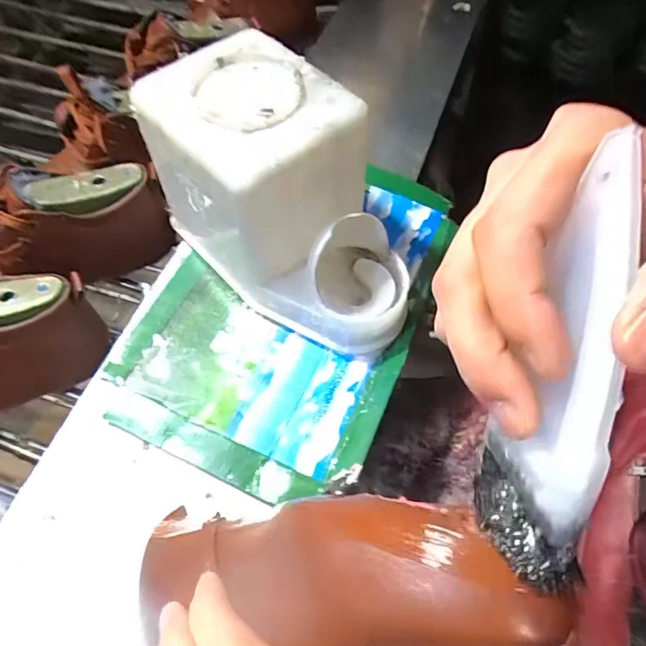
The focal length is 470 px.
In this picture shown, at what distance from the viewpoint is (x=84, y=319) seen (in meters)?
0.43

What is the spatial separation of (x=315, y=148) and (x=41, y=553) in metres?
0.36

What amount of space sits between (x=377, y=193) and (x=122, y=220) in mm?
270

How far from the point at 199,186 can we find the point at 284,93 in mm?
94

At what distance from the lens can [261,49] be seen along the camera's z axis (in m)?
0.38

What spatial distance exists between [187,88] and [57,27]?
86.0 cm

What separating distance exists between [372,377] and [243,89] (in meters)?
0.25

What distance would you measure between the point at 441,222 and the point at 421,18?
68.9 centimetres

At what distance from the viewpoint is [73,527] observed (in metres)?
0.37

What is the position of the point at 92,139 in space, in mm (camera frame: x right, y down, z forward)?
(-247, -197, 505)

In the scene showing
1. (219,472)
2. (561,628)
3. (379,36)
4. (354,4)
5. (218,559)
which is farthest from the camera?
(379,36)

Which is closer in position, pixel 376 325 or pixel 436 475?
pixel 376 325

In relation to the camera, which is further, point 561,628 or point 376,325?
point 376,325

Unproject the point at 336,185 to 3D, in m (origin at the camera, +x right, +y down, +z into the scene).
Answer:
(0.010, -0.102, 0.348)

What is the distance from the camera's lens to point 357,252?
0.44 m

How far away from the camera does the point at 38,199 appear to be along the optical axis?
43.1 centimetres

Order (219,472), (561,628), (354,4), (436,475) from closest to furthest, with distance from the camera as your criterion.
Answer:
(561,628)
(219,472)
(436,475)
(354,4)

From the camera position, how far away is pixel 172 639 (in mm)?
221

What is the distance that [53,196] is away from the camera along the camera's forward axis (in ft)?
1.43

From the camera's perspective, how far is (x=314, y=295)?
1.255 ft

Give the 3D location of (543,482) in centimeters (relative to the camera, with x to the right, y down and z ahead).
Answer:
(7.0, 5.0, 14.9)

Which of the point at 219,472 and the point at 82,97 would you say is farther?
the point at 82,97

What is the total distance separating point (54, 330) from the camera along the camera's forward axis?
41.1 centimetres
